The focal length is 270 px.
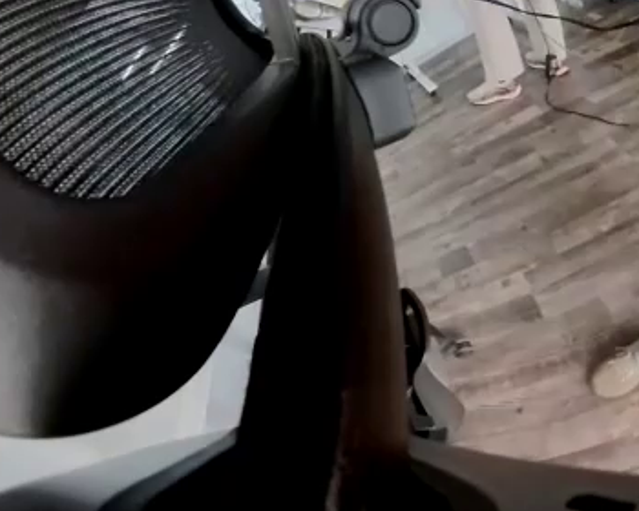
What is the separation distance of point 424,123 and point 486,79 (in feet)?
1.47

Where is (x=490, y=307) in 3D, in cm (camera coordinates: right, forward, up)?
(61.0, 89.7, -16.8)

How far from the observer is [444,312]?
99.5cm

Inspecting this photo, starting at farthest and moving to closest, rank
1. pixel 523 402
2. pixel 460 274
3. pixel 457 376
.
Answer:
pixel 460 274
pixel 457 376
pixel 523 402

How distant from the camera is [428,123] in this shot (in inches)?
64.11

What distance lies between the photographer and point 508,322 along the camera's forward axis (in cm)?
83.0

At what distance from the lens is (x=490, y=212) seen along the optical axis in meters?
1.08

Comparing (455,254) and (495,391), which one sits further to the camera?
(455,254)

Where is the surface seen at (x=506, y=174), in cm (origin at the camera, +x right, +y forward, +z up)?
(82.4, 111.4, 37.9)

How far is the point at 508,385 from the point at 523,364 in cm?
8.4

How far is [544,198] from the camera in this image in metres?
0.95

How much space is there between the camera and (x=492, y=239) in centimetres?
101.8

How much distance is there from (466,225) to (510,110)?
2.498 ft

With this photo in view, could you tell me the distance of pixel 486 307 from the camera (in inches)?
35.68

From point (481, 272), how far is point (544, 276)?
0.23m

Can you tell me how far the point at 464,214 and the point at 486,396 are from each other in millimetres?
753

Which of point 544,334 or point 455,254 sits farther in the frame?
point 455,254

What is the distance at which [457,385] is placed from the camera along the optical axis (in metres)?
0.83

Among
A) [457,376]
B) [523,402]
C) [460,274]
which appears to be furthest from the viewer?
[460,274]

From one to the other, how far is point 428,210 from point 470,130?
555mm

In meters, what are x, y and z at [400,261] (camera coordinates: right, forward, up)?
(0.370, 1.247, -0.024)

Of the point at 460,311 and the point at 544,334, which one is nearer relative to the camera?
the point at 544,334

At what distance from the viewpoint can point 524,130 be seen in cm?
115.3
